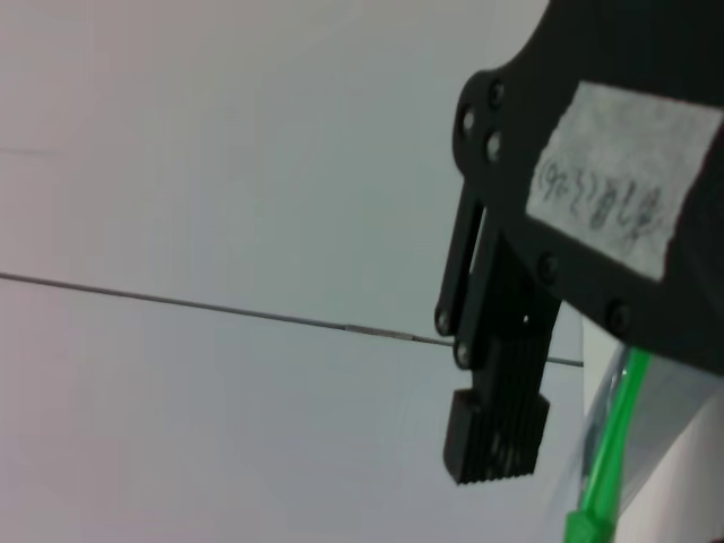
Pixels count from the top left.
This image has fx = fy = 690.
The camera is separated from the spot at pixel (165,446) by 16.6 inches.
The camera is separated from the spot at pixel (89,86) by 17.7 inches.
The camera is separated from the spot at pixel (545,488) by 16.9 inches.
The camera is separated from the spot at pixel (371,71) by 18.2 inches.
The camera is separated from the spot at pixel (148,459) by 16.4 inches.
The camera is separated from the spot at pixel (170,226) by 17.4 inches.
